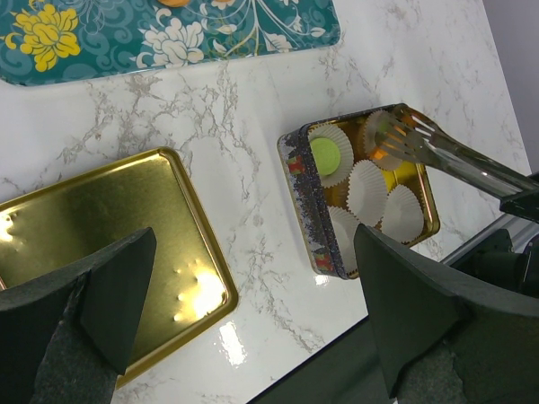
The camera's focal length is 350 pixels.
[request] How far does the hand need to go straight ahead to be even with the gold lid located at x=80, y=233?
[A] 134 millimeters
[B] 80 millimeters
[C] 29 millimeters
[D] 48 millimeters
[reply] B
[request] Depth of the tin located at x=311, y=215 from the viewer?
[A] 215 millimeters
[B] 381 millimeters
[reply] B
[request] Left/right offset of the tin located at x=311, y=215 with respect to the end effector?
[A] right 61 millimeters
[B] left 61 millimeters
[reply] A
